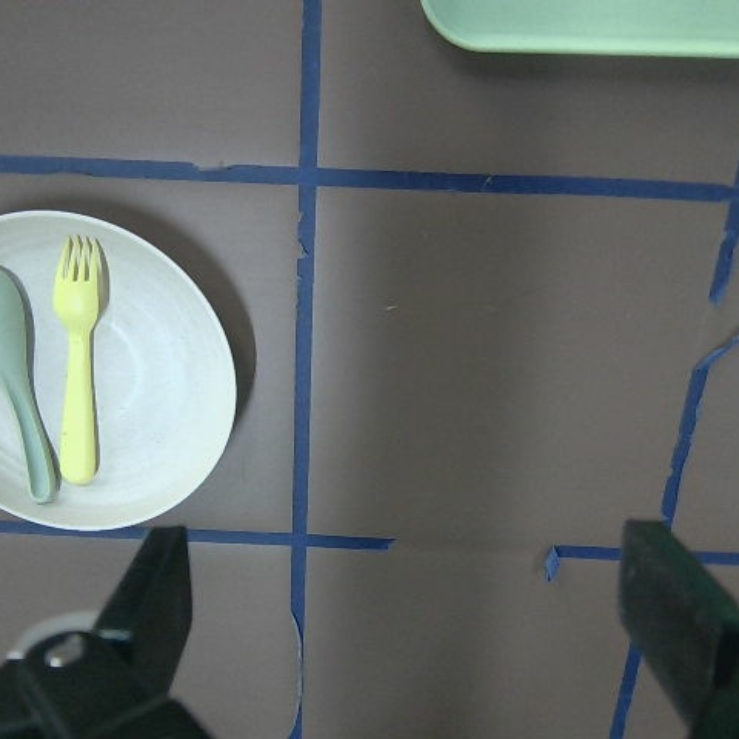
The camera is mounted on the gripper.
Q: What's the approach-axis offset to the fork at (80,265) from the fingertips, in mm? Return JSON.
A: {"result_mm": 262}
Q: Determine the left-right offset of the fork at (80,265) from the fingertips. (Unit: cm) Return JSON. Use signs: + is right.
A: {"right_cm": -17.2}
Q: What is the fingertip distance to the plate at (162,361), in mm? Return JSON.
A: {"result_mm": 311}
